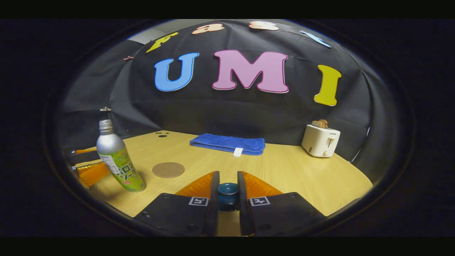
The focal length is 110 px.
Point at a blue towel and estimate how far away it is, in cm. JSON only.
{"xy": [225, 143], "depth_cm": 49.2}
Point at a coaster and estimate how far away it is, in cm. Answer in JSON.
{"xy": [166, 170], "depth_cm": 25.7}
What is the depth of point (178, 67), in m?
0.428
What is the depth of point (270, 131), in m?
0.522
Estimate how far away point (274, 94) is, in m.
0.423
